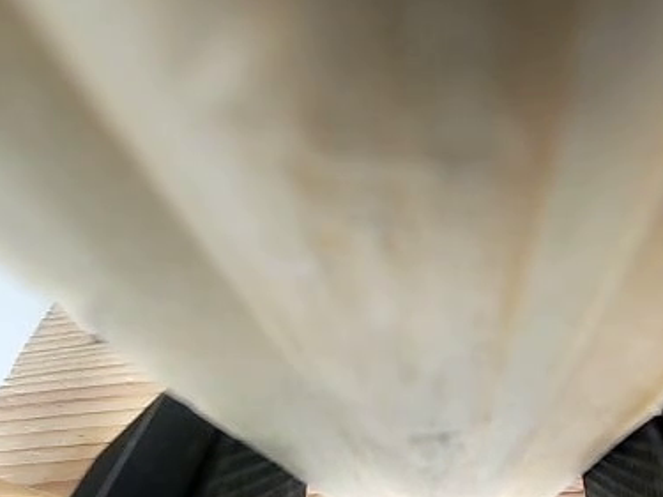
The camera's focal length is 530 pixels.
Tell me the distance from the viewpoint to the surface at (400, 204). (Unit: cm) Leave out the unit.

4.6

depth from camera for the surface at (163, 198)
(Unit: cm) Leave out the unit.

5.1

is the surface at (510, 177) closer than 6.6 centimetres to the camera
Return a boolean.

True

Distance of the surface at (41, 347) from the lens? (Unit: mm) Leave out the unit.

231

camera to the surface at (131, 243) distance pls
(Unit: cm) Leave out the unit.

5.5

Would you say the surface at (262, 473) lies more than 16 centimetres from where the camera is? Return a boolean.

False

